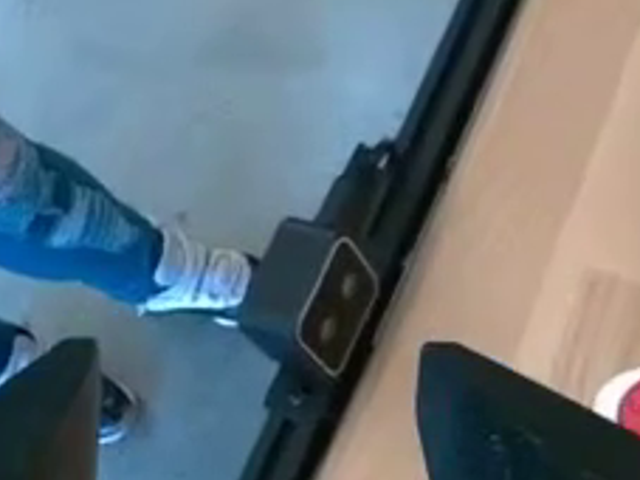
more distant of pixel column 599, row 131 / pixel column 322, row 170	Pixel column 322, row 170.
pixel column 627, row 38 camera depth	39.6cm.
camera distance difference pixel column 427, row 159 vs pixel column 4, row 450	32.2cm.
